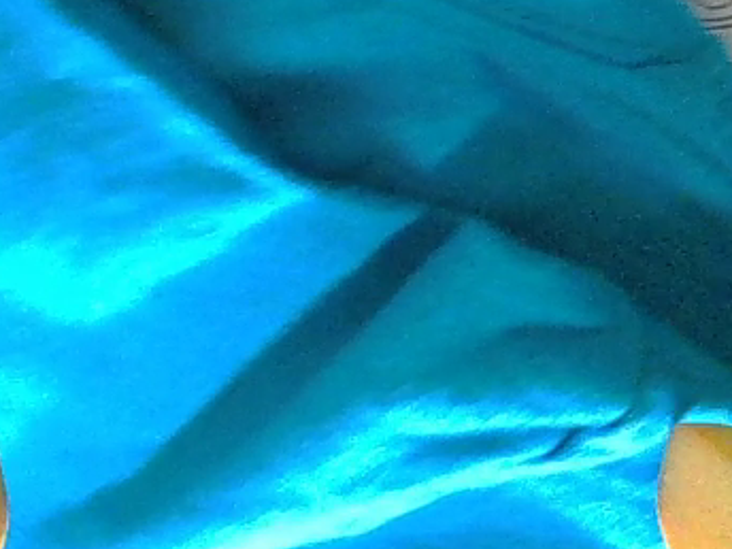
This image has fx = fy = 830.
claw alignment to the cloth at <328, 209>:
left 0.0 cm and up 1.6 cm
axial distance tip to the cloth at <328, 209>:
3.2 cm
